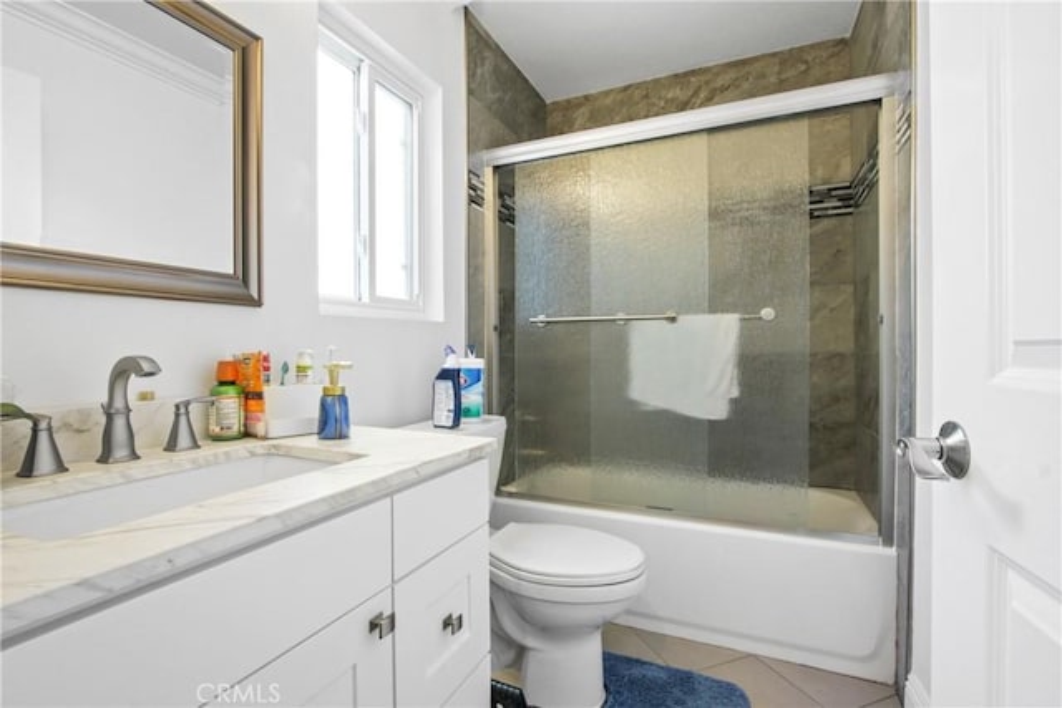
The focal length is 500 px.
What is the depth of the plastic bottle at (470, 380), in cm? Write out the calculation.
Opposite edges: (471, 347), (471, 420)
Real size ≈ 24.6 cm
Apparent size = 420 − 347 = 73 px
Distance from the camera = focal length × real size ÷ apparent size = 500 × 24.6 ÷ 73 = 168.5 cm
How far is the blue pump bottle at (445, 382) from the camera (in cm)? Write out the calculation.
Opposite edges: (447, 345), (447, 429)
Real size ≈ 25.8 cm
Apparent size = 429 − 345 = 84 px
Distance from the camera = focal length × real size ÷ apparent size = 500 × 25.8 ÷ 84 = 153.6 cm
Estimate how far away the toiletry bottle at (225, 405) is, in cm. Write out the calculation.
Opposite edges: (225, 359), (225, 440)
Real size ≈ 16.6 cm
Apparent size = 440 − 359 = 81 px
Distance from the camera = focal length × real size ÷ apparent size = 500 × 16.6 ÷ 81 = 102.5 cm
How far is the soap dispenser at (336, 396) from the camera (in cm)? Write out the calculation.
Opposite edges: (334, 361), (333, 440)
Real size ≈ 16.7 cm
Apparent size = √((334 − 333)² + (440 − 361)²) = 79 px
Distance from the camera = focal length × real size ÷ apparent size = 500 × 16.7 ÷ 79 = 105.7 cm
